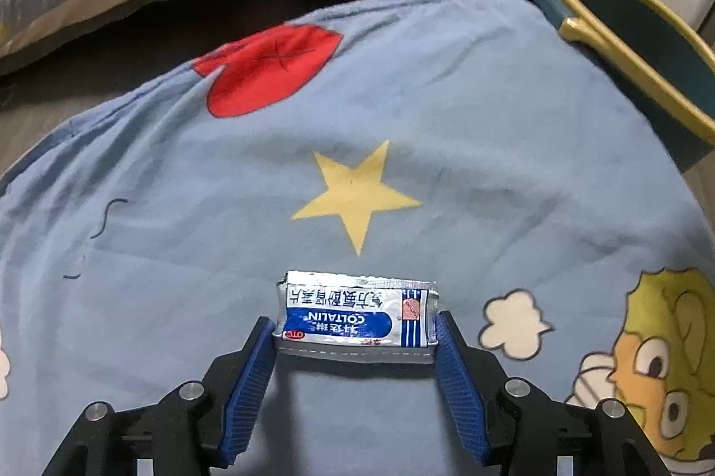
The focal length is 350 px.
Give the true size of the small foil wrapper along its longest axis.

2.1 inches

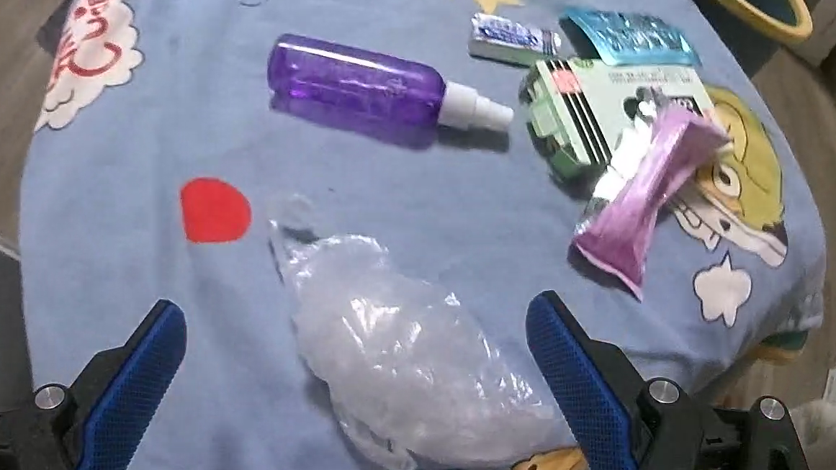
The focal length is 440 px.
Give the true size of the purple bottle along its longest axis.

5.0 inches

